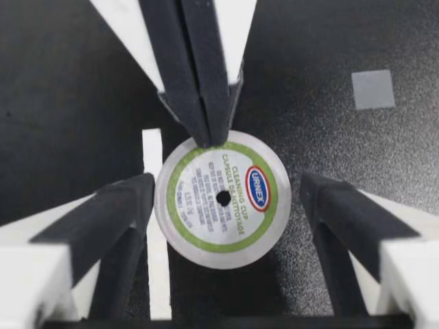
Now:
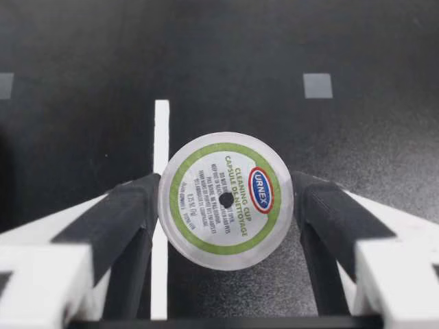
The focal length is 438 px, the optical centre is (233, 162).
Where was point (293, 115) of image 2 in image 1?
[339, 137]
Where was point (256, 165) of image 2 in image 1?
moved
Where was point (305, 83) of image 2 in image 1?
[354, 86]
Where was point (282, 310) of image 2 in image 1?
out of view
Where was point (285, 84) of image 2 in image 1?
[325, 91]
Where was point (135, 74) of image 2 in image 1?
[110, 93]
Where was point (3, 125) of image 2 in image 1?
out of view
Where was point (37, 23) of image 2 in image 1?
out of view
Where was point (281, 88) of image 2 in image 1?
[320, 97]
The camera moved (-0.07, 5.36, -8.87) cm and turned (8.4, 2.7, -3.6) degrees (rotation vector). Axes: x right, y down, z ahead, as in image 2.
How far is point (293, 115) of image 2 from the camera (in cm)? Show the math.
In image 1: (339, 137)
Lens distortion: small
With the camera's turn undone = (339, 137) rotated by (-8.4, -2.7, 3.6) degrees = (317, 207)
Disparity in y = 207 - 115 = 92 px
Pixels from centre = 207 - 162 = 45 px
Depth = (focal length * move down - pixels from centre * move ahead) / disparity = (438 * 5.36 - 45 * (-8.87)) / 92 = (2347.68 - (-399.15)) / 92 = 2746.83 / 92 = 29.9 cm
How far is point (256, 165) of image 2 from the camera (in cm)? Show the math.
In image 1: it moved, so can't triangulate
Estimated depth: about 12.7 cm
